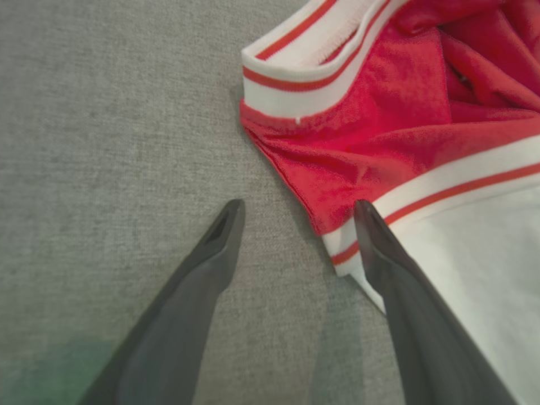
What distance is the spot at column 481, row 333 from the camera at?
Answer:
0.099 m.
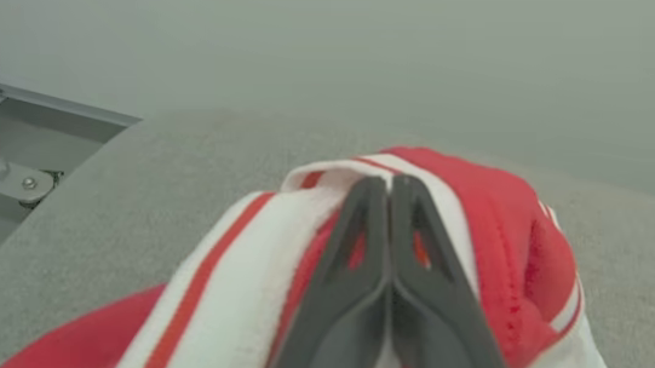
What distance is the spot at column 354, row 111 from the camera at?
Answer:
0.696 m.
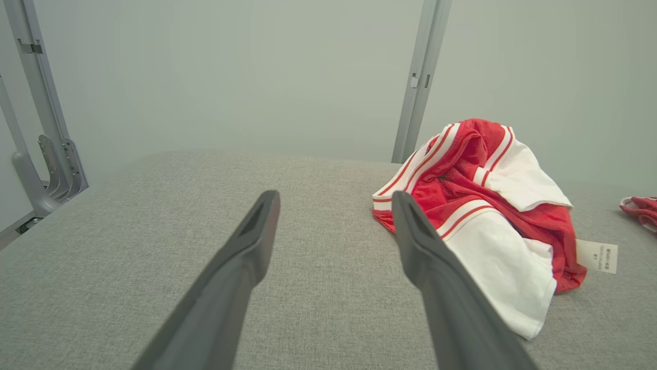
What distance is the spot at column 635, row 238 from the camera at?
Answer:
0.371 m.
